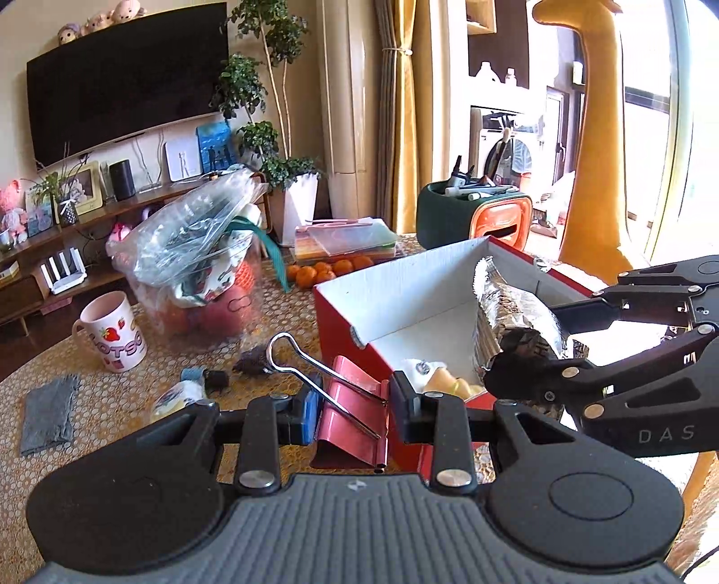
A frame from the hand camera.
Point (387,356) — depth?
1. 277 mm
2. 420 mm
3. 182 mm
2. 420 mm
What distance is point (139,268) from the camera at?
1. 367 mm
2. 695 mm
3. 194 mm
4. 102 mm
1. 367 mm
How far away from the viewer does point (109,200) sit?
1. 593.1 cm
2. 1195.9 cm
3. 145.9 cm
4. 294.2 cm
3. 145.9 cm
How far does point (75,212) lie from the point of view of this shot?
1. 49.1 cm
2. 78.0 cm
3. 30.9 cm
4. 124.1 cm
4. 124.1 cm
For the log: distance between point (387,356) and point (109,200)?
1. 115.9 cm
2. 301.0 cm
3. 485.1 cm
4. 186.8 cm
4. 186.8 cm
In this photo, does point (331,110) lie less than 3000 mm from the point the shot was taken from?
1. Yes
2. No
1. Yes
